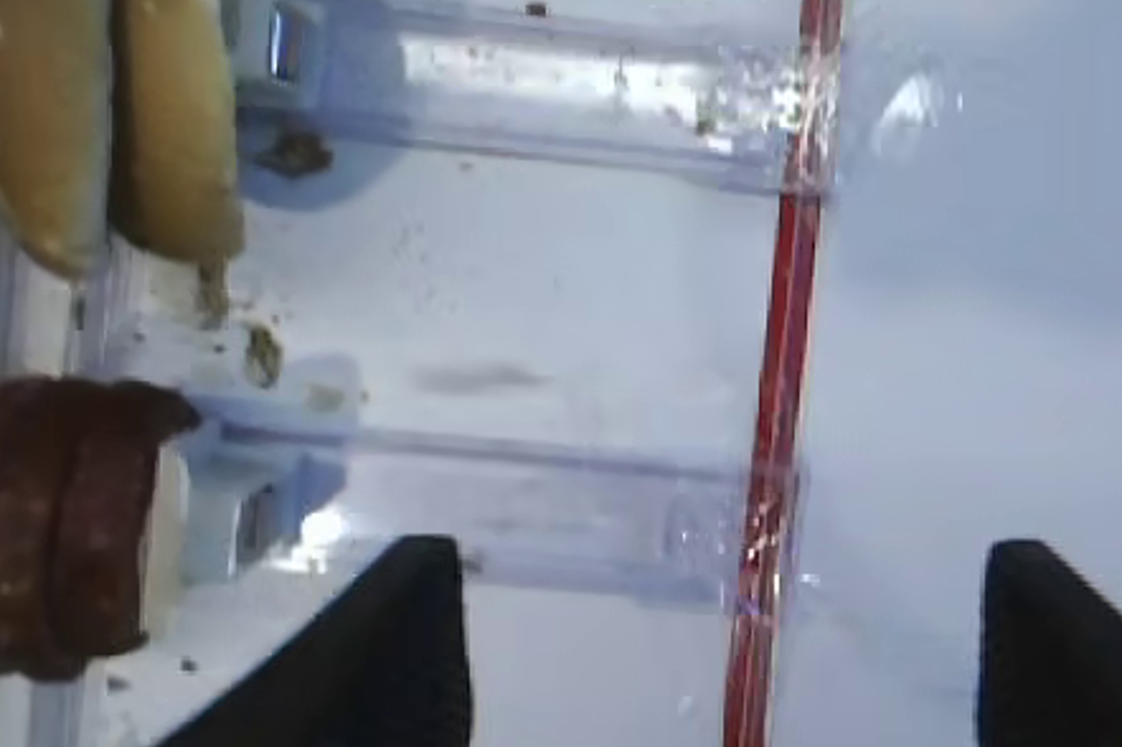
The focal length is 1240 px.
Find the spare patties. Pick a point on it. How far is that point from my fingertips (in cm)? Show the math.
Where the fingertips would meet: pixel (723, 635), depth ≈ 11.9 cm
Spare patties: pixel (31, 522), depth ≈ 24.2 cm
Forward = object depth - fingertip depth = 24.2 - 11.9 = 12.3 cm
Right of the fingertips ≈ -13.4 cm
Down from the fingertips ≈ 1.2 cm
Straight-line distance = √(forward² + right² + down²) = √(12.3² + (-13.4)² + 1.2²) = 18.2 cm
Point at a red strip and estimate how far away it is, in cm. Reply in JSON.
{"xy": [788, 303], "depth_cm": 31.1}
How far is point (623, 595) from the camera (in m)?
0.311
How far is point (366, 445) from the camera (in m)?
0.306
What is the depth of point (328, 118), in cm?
30.3
